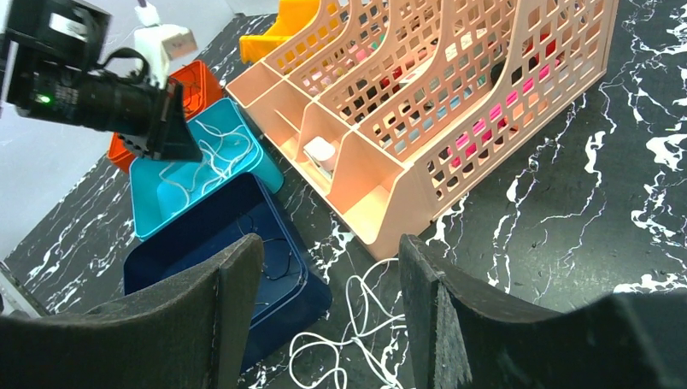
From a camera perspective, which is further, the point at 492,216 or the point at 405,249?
the point at 492,216

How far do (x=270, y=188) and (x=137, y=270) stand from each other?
0.589 feet

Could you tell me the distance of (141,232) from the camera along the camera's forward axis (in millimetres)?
453

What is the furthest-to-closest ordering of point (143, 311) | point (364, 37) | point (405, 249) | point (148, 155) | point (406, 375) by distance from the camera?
point (364, 37) → point (148, 155) → point (406, 375) → point (405, 249) → point (143, 311)

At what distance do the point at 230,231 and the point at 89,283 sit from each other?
0.236 metres

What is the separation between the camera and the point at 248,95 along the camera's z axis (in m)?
0.533

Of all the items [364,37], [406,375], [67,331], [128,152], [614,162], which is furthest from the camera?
[128,152]

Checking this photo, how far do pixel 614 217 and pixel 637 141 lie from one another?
0.087m

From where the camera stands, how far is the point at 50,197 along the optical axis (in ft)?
2.336

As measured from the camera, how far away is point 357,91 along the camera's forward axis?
43.4cm

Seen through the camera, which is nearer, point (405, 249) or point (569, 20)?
point (405, 249)

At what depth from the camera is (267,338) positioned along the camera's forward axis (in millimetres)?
331

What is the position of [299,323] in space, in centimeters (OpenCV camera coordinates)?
(-4.1, 11.9, 34.1)

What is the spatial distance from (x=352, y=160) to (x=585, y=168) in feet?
0.717

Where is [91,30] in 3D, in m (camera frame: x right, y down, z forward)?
(-0.231, -0.151, 0.341)

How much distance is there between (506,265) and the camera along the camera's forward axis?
1.030 feet

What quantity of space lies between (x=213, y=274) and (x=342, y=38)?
440mm

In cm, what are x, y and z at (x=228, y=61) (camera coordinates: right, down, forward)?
(-24.2, -28.0, 78.2)

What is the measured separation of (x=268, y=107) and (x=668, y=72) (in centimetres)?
43.4

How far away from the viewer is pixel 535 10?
298mm

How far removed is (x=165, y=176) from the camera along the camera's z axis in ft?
1.945

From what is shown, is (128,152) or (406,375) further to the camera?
(128,152)

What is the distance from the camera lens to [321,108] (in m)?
0.397
